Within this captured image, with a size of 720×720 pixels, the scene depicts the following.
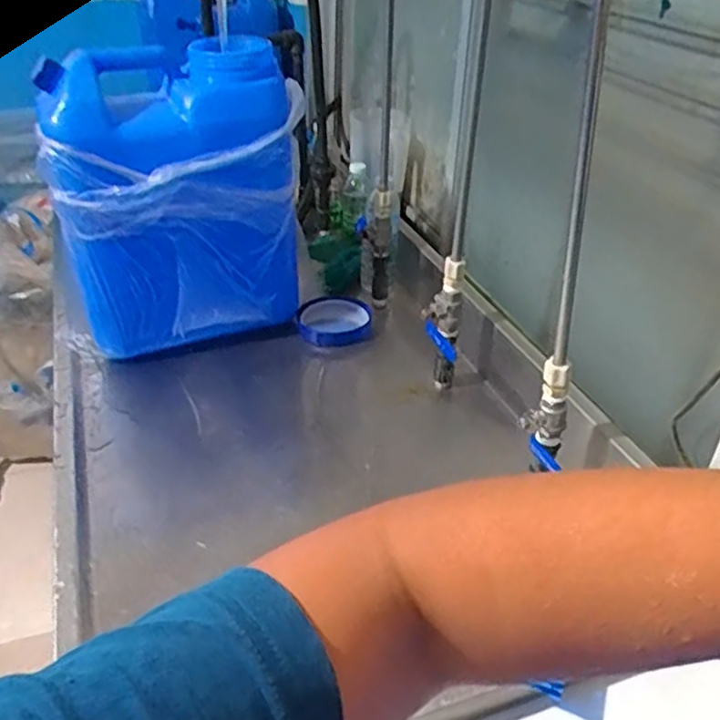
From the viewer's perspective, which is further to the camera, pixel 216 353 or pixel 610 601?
pixel 216 353

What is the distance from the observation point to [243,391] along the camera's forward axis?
103.7 cm

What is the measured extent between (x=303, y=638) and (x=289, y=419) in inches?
31.81

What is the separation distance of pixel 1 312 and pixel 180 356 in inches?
43.77

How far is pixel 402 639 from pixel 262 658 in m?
0.06

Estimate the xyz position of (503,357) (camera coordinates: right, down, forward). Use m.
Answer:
(0.216, -0.003, 1.040)

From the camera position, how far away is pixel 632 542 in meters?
0.23

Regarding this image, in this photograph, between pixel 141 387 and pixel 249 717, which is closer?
pixel 249 717

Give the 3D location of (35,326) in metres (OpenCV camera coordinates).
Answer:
(-0.919, -0.094, 1.955)

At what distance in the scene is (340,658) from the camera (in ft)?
0.76

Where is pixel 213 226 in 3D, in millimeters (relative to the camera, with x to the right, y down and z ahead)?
(-214, -195, 1010)

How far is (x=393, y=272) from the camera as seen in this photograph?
121.9 cm

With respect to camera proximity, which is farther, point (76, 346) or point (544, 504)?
point (76, 346)

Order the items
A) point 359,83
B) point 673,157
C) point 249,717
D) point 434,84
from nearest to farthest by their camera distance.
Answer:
point 249,717 < point 673,157 < point 434,84 < point 359,83

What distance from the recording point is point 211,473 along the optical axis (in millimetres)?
951

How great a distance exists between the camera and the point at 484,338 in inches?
40.39

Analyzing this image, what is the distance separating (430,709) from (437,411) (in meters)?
0.48

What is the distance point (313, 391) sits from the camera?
1057 millimetres

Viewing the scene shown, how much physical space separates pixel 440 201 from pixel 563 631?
4.134ft

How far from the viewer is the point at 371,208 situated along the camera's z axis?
115.4 cm

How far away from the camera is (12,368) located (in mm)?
2058

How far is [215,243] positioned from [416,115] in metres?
0.64

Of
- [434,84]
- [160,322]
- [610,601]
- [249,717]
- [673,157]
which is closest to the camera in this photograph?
[249,717]
